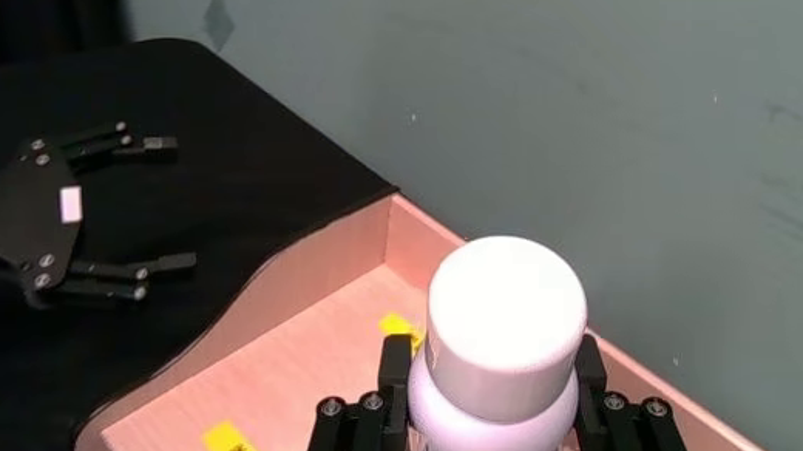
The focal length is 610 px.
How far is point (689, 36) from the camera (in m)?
0.358
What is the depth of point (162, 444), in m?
0.268
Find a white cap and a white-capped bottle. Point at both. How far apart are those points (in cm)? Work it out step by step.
White cap: pixel (507, 312), depth: about 12.8 cm
White-capped bottle: pixel (493, 385), depth: about 12.1 cm
Difference in the image plane: about 1.4 cm
Depth difference = 12.8 - 12.1 = 0.7 cm
Straight-line distance = sqrt(difference in the image plane^2 + depth difference^2) = sqrt(1.4^2 + 0.7^2) = 1.6 cm
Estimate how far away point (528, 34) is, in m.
0.435
